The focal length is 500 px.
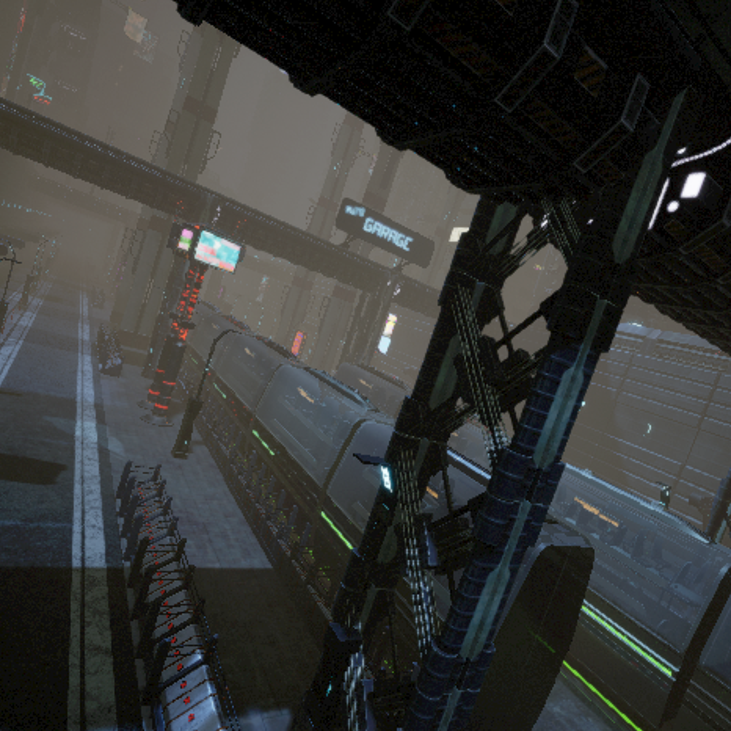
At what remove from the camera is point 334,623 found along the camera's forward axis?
28.9 ft

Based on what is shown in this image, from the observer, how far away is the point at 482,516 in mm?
6637

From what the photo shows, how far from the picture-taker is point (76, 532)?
551 inches

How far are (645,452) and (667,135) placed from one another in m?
30.0

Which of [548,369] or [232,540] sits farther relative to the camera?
[232,540]

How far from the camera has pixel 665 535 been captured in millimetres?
28896

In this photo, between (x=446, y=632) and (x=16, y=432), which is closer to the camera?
(x=446, y=632)

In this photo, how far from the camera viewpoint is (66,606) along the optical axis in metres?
11.1

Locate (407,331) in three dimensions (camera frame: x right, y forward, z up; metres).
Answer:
(5.21, 58.79, 3.81)

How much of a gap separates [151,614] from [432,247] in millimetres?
31257

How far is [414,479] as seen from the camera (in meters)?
8.55

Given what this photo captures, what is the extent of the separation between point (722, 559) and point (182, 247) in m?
32.7

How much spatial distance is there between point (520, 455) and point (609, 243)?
3005 mm

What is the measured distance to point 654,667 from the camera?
12.5m

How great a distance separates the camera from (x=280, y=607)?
13097 millimetres

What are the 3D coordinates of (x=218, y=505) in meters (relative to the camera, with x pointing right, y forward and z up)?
(-5.02, 18.06, -4.98)

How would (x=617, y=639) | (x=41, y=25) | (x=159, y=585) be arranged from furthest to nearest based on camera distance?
(x=41, y=25)
(x=617, y=639)
(x=159, y=585)

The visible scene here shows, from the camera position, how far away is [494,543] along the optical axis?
6581 millimetres

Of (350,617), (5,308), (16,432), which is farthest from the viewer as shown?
(5,308)

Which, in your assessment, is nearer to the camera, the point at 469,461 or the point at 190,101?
the point at 469,461

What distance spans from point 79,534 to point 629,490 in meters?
30.8

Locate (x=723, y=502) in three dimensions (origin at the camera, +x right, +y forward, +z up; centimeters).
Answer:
(1204, 1539, -461)

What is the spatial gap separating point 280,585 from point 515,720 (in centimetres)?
695
